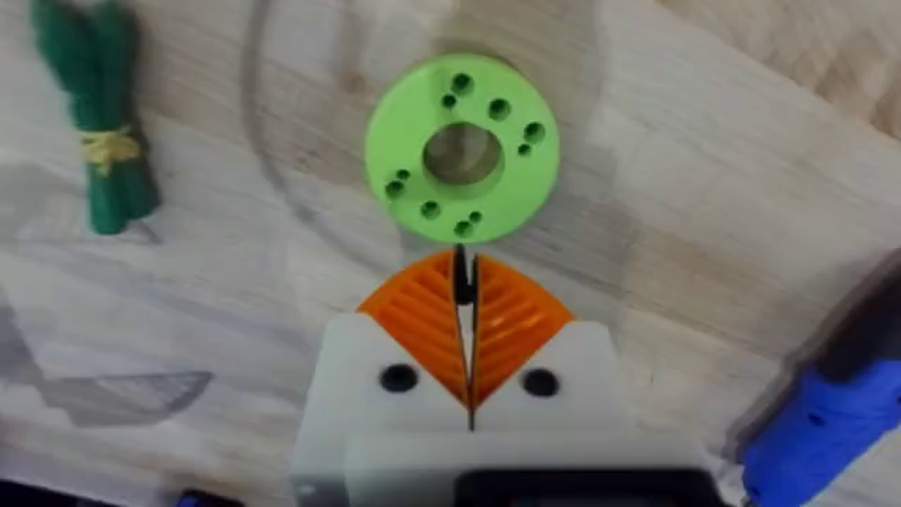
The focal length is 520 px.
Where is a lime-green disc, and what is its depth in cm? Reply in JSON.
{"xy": [465, 89], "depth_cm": 22.2}
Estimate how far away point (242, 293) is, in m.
0.290
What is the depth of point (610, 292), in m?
0.298
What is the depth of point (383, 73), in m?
0.233
